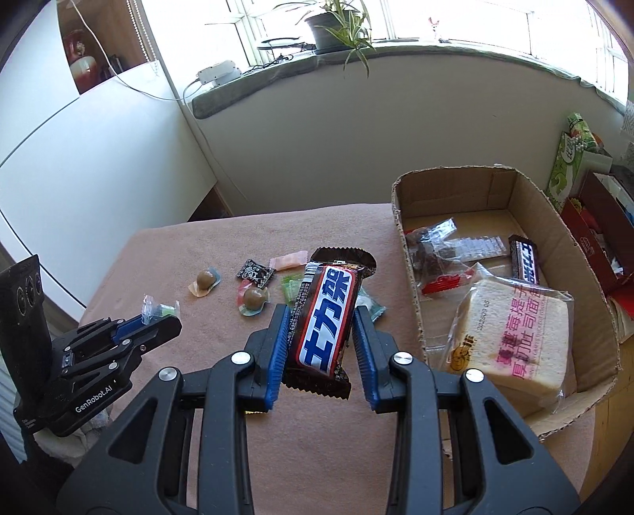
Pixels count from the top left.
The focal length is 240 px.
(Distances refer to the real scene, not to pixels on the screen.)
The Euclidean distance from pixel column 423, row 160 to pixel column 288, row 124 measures 39.2 cm.
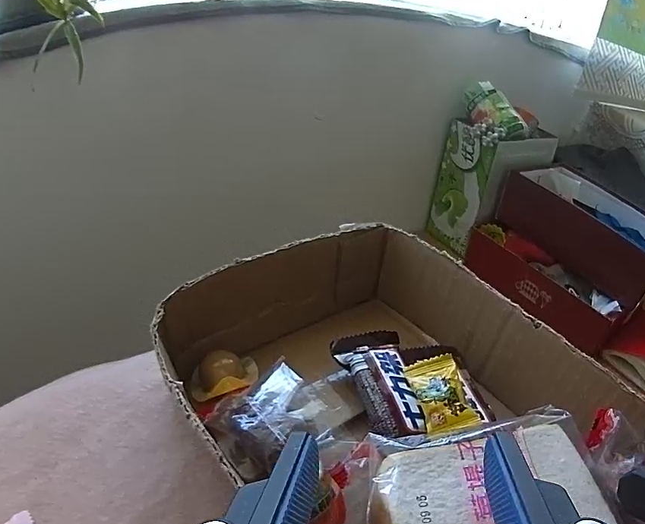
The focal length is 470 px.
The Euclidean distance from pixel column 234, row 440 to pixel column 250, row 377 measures 4.5 cm.
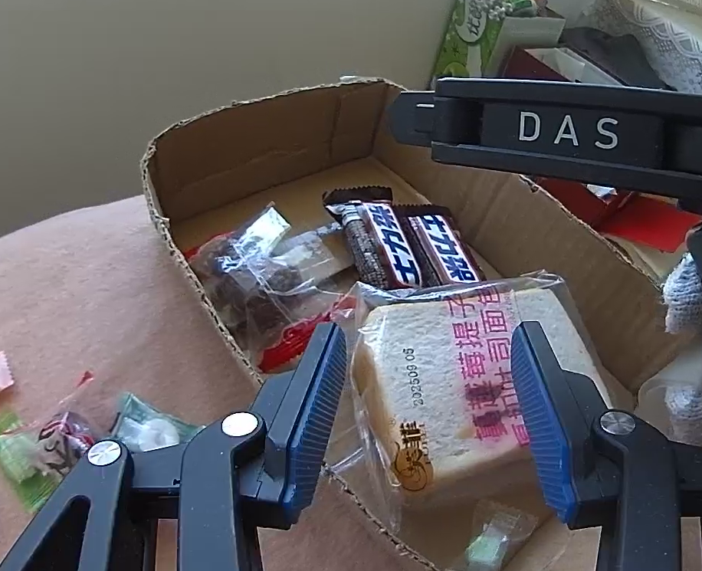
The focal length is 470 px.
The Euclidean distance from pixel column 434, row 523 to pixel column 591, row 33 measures 104.6 cm.
